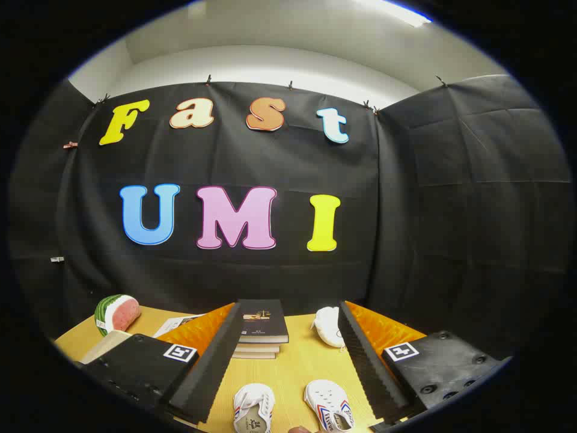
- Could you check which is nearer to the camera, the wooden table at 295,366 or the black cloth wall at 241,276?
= wooden table
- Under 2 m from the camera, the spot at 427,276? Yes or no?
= yes
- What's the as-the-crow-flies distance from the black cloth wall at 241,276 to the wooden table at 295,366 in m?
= 0.546
